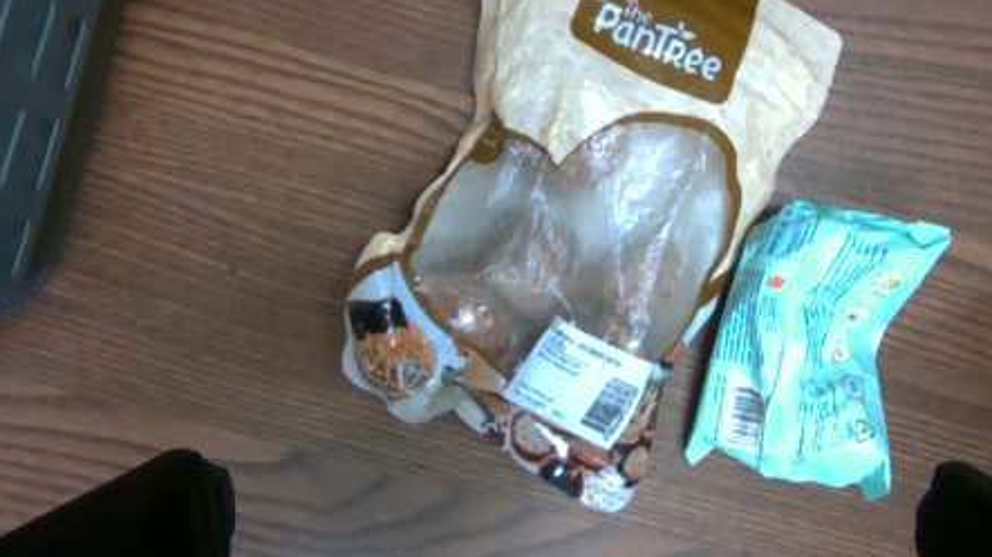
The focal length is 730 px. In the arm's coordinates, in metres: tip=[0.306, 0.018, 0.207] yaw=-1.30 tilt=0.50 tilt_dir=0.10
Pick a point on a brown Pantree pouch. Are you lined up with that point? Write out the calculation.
Brown Pantree pouch: at (529, 303)
Where the gripper would land: (520, 343)
Gap right in the picture: about 0.003 m
Gap up in the picture: about 0.016 m
Picture right, in the arm's axes = (cos(yaw), sin(yaw)) = (cos(-1.30), sin(-1.30)) = (0.267, -0.964)
Picture up, in the arm's axes = (-sin(yaw), cos(yaw)) = (0.964, 0.267)
Move = gap right * picture right + gap up * picture up = 0.003 * (0.267, -0.964) + 0.016 * (0.964, 0.267) = (0.016, 0.001) m
Target = tip + move = (0.306, 0.018) + (0.016, 0.001) = (0.322, 0.019) m
Distance to move = sqrt(0.016^2 + 0.001^2) = 0.016 m
Lined up (within 0.02 m)? 0.016 < 0.02, so yes
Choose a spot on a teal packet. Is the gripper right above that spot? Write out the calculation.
Teal packet: at (831, 269)
Where the gripper would land: (520, 343)
Gap right in the picture: about 0.122 m
Gap up in the picture: about 0.031 m
Picture right, in the arm's axes = (cos(yaw), sin(yaw)) = (cos(-1.30), sin(-1.30)) = (0.267, -0.964)
Picture up, in the arm's axes = (-sin(yaw), cos(yaw)) = (0.964, 0.267)
Move = gap right * picture right + gap up * picture up = 0.122 * (0.267, -0.964) + 0.031 * (0.964, 0.267) = (0.062, -0.109) m
Target = tip + move = (0.306, 0.018) + (0.062, -0.109) = (0.368, -0.091) m
Distance to move = sqrt(0.062^2 + (-0.109)^2) = 0.125 m
Lined up (within 0.02 m)? 0.125 >= 0.02, so no
